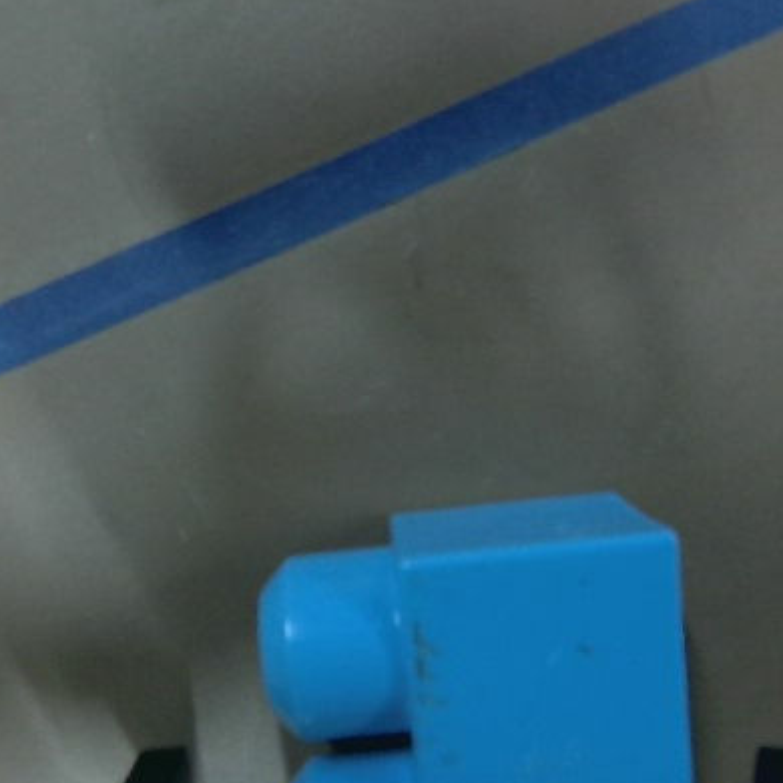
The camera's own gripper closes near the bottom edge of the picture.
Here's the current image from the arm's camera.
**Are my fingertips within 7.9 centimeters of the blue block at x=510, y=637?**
yes

